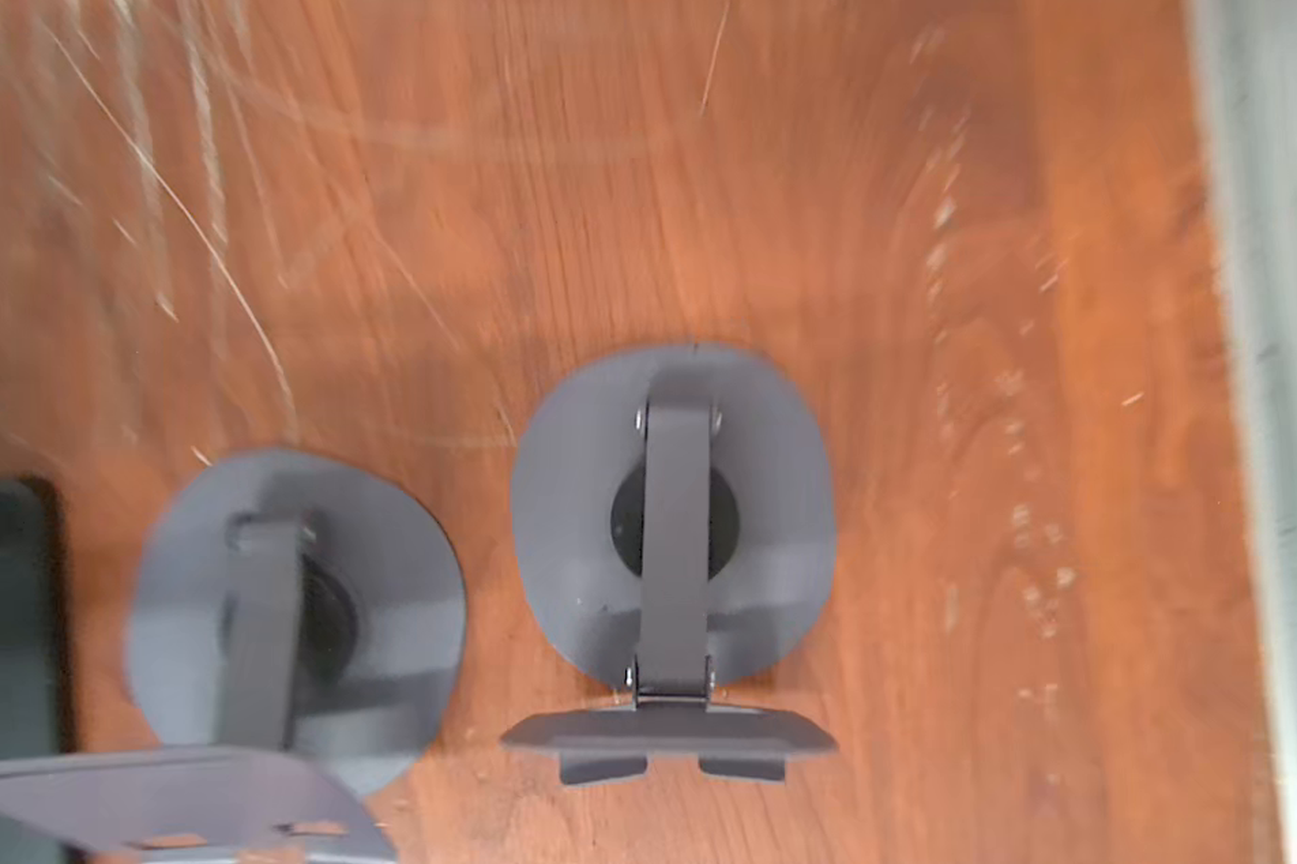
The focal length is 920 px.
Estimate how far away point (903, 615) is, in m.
0.241
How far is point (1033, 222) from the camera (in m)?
0.239
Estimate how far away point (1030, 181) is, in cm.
23.9
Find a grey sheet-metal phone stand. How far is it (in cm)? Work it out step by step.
Pixel: (675, 481)
Endpoints: (519, 564), (833, 564)
Apparent span = 833 - 519 = 314 px
Real span ≈ 8.1 cm
Distance = focal length × real span / apparent span = 920 × 8.1 / 314 = 23.7 cm
